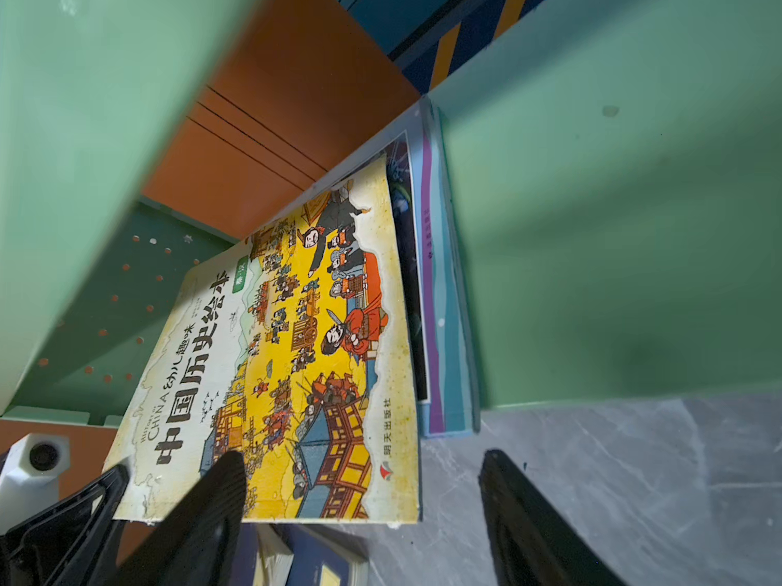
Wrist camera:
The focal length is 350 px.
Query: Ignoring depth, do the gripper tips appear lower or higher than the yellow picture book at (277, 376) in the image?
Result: Lower.
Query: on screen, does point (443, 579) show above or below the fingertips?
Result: Below.
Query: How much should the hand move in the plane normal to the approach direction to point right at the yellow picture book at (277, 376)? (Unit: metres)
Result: Left 0.05 metres, then down 0.06 metres.
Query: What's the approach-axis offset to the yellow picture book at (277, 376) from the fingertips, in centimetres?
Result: About 10 centimetres.
